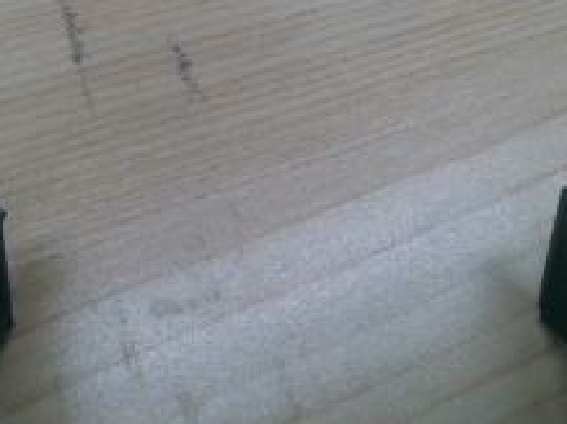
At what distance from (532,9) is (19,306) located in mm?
127

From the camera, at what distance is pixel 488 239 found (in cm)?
10.9

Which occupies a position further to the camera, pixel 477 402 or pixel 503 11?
pixel 503 11

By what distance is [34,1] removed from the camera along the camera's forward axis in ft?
0.399

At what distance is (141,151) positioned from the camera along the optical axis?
0.109 m

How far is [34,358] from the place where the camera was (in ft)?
0.301

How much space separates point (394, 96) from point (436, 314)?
0.045 meters

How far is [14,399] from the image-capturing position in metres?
0.089

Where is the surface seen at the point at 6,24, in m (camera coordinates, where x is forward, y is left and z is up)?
(0.118, 0.063, 0.042)

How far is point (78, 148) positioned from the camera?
108mm

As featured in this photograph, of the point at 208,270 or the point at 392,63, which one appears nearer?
the point at 208,270

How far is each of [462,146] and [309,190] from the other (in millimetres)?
33

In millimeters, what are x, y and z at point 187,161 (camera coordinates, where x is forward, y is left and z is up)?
(109, 19, 10)

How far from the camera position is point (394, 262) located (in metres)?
0.105

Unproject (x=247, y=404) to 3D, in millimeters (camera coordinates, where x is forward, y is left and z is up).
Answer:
(93, 6, -31)

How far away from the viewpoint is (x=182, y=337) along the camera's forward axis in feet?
0.314

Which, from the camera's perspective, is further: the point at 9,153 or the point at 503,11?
the point at 503,11

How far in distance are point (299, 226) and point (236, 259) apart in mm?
13

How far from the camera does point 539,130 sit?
120 mm

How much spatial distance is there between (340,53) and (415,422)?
74 millimetres

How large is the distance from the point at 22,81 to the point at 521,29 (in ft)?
0.363
